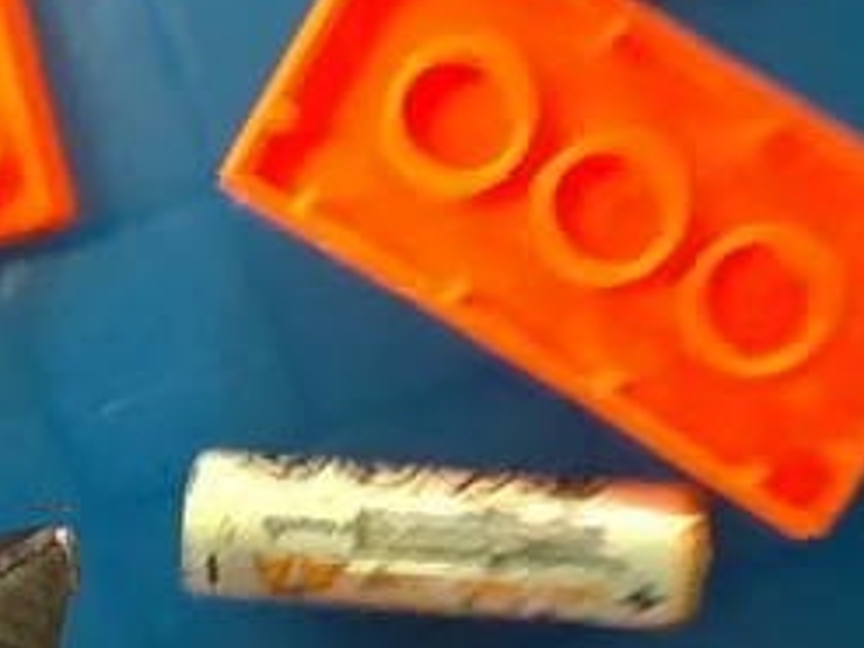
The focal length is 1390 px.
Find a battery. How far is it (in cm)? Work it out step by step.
Position in the image: (438, 541)
Edges: (183, 521), (703, 562)
Size in pixels = sqrt((703 - 183)^2 + (562 - 521)^2) = 522 px
Physical size: about 4.8 cm
Depth = focal length * physical size / size in pixels = 1390 * 4.8 / 522 = 12.8 cm
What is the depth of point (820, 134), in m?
0.118
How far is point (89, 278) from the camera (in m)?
0.135
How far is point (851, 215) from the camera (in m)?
0.119
